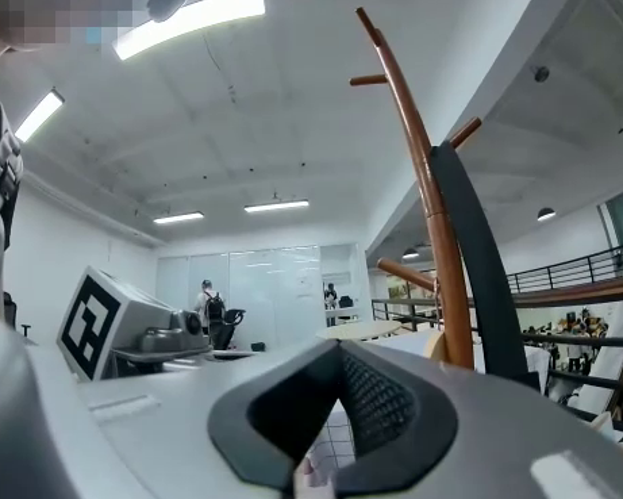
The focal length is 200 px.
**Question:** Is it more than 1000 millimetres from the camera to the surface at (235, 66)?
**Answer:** Yes

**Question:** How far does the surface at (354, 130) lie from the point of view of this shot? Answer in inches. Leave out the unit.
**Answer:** 113

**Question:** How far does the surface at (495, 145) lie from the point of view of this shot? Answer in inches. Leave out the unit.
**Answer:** 88

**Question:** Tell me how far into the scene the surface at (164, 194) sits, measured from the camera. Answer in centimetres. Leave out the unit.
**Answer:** 436

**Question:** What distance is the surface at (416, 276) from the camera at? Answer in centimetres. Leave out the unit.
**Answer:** 23

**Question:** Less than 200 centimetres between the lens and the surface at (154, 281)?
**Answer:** No

